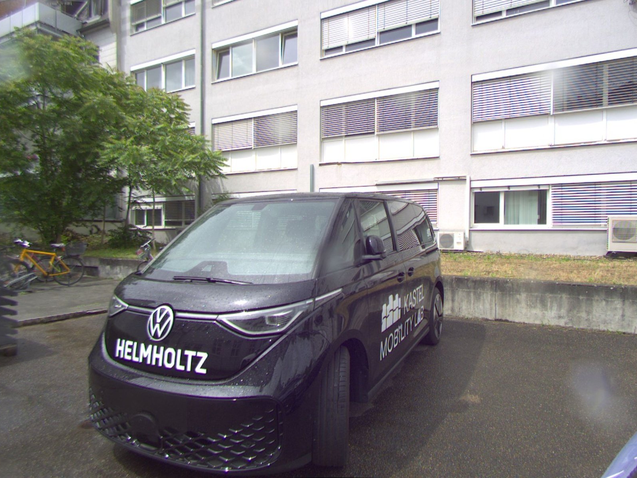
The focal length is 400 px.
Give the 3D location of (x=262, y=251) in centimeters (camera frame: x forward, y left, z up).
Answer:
(467, 66, -14)

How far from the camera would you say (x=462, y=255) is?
1049 centimetres

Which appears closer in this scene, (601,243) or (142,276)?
(142,276)

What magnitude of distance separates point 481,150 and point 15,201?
1509 cm

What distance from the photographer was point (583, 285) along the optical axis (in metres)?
5.85

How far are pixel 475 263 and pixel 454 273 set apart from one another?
1941mm

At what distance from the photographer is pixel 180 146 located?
1457 centimetres

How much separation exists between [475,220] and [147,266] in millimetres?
10542

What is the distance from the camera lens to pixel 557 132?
35.3 ft

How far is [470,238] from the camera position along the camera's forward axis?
11743 mm

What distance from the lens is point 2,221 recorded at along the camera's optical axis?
13.5 m

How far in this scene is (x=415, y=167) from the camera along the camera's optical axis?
12521 millimetres

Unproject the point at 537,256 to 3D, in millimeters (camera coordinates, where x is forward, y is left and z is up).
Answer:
(9928, -5628, -433)

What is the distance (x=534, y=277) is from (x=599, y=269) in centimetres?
177

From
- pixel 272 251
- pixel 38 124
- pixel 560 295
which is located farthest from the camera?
pixel 38 124

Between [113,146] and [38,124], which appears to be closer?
[113,146]

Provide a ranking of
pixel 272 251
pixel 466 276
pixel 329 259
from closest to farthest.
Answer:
pixel 329 259 < pixel 272 251 < pixel 466 276

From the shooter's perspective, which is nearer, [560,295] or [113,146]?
[560,295]

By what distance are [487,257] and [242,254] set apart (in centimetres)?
733

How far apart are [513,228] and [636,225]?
2804 millimetres

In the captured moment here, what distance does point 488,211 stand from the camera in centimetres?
1168

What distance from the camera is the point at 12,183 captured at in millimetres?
12888

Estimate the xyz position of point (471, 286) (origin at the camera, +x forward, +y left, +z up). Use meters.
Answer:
(6.60, -2.60, -0.77)
